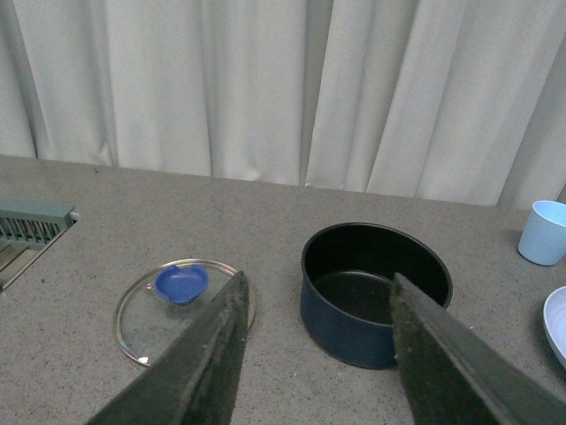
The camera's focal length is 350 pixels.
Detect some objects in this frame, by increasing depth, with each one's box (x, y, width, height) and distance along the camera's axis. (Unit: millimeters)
- glass pot lid: [114, 259, 142, 108]; 418 mm
- white bowl: [543, 287, 23, 81]; 460 mm
- dark blue pot: [301, 223, 151, 146]; 502 mm
- light blue cup: [518, 200, 48, 66]; 540 mm
- gray-green dish rack: [0, 197, 74, 95]; 604 mm
- white curtain: [0, 0, 566, 208]; 617 mm

